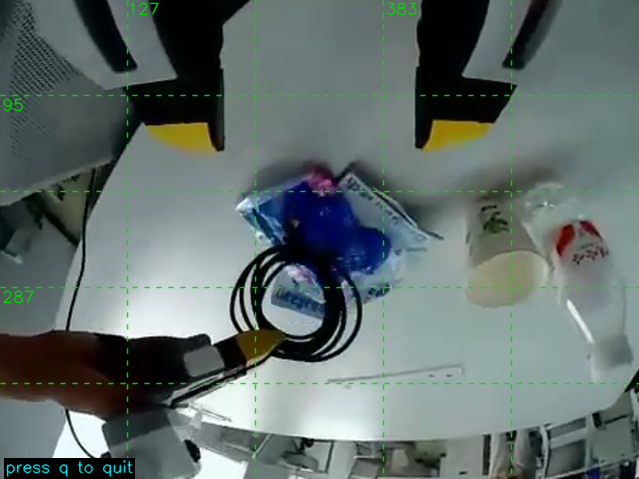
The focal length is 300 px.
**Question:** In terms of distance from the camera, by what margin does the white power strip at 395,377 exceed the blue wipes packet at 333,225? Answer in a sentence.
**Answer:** Along the optical axis, the white power strip at 395,377 is offset behind the blue wipes packet at 333,225 by 23.7 centimeters.

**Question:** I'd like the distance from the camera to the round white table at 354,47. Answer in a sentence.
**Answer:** The camera sees the round white table at 354,47 at a depth of 19.0 centimeters.

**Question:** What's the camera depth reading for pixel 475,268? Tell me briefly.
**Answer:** Measured from the camera, pixel 475,268 is 20.6 centimeters away.

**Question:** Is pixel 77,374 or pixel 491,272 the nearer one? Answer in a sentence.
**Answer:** The nearer to the camera, of pixel 77,374 and pixel 491,272, is pixel 77,374.

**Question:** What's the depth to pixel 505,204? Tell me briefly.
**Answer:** Pixel 505,204 sits 23.2 centimeters from the camera.

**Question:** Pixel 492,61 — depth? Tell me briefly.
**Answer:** Pixel 492,61 appears at a camera distance of 5.9 centimeters.

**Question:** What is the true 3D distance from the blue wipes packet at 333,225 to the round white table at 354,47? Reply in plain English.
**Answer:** Straight-line distance, the blue wipes packet at 333,225 to the round white table at 354,47: 16.2 centimeters.

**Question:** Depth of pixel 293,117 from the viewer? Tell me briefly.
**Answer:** Pixel 293,117 lies at roughly 23.9 centimeters from the camera.

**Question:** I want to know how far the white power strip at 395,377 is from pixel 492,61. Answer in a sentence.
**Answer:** The direct distance between the white power strip at 395,377 and pixel 492,61 works out to 56.6 centimeters.

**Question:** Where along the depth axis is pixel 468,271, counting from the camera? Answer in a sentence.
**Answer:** From where the picture was taken, pixel 468,271 is about 21.5 centimeters away.

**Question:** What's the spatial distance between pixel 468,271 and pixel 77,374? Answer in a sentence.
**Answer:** The direct distance between pixel 468,271 and pixel 77,374 works out to 31.6 centimeters.

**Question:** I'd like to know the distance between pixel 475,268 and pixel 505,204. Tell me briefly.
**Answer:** The distance from pixel 475,268 to pixel 505,204 is 7.8 centimeters.

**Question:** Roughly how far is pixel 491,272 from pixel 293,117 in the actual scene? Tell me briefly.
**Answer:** The distance from pixel 491,272 to pixel 293,117 is 21.3 centimeters.

